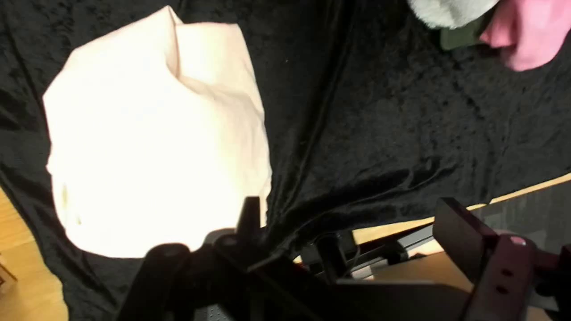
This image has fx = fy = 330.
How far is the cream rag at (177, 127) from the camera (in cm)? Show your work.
Physical span: about 20.8 cm
Edges: (51, 147), (263, 115)
Apparent span = sqrt((263 - 51)^2 + (147 - 115)^2) = 214 px
Distance = focal length * physical span / apparent span = 330 * 20.8 / 214 = 32.1 cm
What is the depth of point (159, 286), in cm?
9.1
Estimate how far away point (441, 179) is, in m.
0.425
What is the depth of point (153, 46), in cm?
30.0
